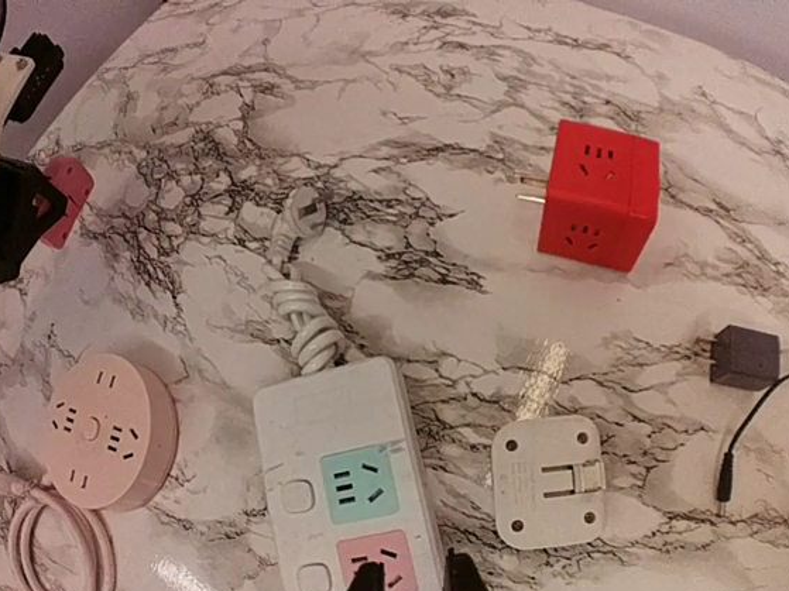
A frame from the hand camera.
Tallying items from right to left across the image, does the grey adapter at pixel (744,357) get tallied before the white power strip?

yes

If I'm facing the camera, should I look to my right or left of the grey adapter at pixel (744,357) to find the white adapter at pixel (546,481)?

right

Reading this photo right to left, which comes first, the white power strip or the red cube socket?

the red cube socket

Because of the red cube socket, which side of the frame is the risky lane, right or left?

right

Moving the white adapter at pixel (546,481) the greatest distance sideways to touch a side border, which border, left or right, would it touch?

left

